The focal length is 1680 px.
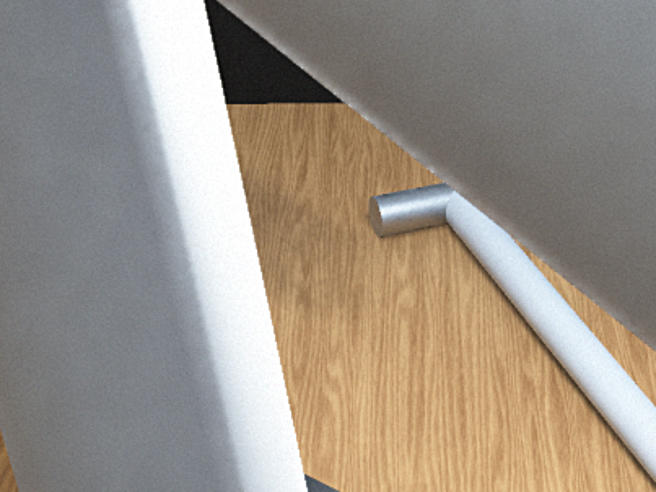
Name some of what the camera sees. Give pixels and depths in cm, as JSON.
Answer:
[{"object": "hammer", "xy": [551, 328], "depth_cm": 94.0}]

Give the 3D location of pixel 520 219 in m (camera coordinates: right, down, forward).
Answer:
(0.029, -0.004, 0.253)

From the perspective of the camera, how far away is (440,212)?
1066mm

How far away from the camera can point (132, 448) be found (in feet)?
1.391

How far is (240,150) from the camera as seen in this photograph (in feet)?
3.872

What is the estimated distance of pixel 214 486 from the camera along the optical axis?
1.426ft

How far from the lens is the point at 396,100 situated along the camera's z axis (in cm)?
26.3

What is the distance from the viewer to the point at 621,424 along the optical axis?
867mm

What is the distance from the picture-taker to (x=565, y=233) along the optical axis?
0.245 m

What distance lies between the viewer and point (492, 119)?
24.4cm

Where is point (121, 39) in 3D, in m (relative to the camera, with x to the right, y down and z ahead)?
(-0.047, -0.047, 0.388)
